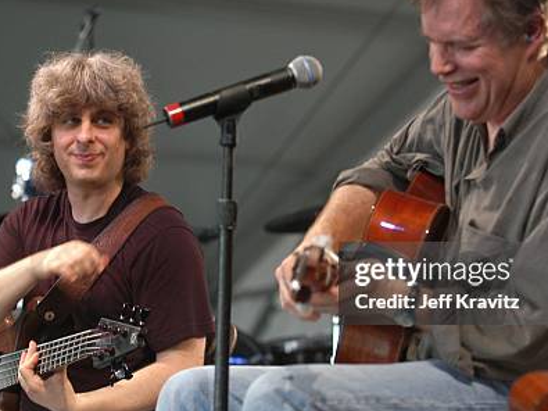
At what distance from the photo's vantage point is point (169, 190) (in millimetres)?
14927

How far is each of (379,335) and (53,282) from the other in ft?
5.63

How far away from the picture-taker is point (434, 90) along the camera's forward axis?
14149mm

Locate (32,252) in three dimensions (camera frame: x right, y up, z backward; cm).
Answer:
(-65, -13, -687)

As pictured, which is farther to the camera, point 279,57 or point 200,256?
point 279,57

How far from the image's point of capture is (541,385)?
439 cm

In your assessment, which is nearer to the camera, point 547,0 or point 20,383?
point 547,0

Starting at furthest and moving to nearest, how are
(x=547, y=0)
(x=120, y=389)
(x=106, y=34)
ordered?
(x=106, y=34)
(x=120, y=389)
(x=547, y=0)

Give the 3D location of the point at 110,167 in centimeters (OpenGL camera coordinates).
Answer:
(-44, 10, -679)

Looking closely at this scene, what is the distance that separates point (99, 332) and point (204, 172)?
28.9 feet

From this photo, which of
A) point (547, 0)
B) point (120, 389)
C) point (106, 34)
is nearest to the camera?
point (547, 0)

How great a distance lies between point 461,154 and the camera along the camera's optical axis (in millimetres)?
5396

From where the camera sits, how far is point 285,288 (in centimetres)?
487

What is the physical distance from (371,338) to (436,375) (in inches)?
13.9

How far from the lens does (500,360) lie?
4.68 metres

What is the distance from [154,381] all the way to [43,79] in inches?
45.3

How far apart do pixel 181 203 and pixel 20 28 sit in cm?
166

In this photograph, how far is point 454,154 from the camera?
5470 mm

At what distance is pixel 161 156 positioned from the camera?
14831 mm

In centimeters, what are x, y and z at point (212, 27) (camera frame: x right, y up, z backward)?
(-35, 101, -1441)

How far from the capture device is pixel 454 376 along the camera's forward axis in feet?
15.8

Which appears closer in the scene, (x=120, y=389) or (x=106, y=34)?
(x=120, y=389)

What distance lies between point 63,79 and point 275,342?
6454mm
